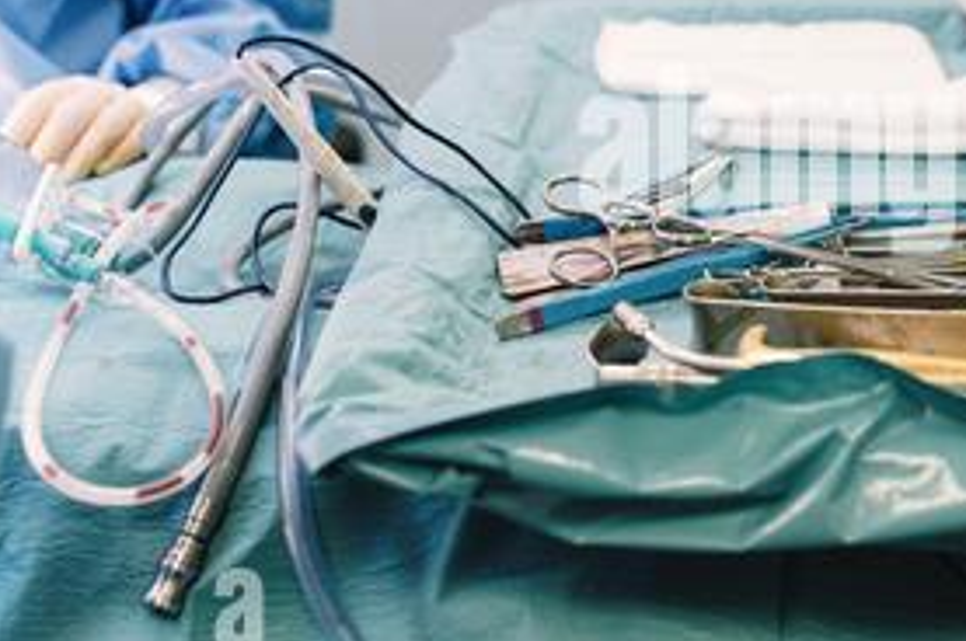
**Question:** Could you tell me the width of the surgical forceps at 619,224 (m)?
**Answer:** 0.06 metres.

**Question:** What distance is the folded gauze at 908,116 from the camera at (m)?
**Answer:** 1.45 metres.

